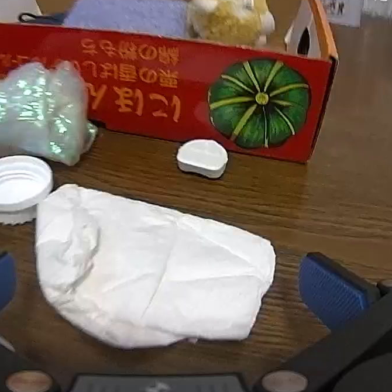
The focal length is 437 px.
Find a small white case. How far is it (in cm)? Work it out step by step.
Position in the image: (202, 157)
Endpoints: (177, 150), (227, 163)
Size in pixels = sqrt((227 - 177)^2 + (163 - 150)^2) = 52 px
True size: about 2.9 cm
Depth = focal length * true size / size in pixels = 437 * 2.9 / 52 = 24.4 cm
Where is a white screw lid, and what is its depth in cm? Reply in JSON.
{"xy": [12, 189], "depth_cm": 20.8}
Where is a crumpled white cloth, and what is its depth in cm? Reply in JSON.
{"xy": [151, 274], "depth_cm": 17.4}
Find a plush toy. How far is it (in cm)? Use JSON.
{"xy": [230, 8], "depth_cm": 27.6}
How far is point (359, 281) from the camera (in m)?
0.097
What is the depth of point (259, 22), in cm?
28.3
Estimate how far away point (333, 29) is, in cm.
51.8
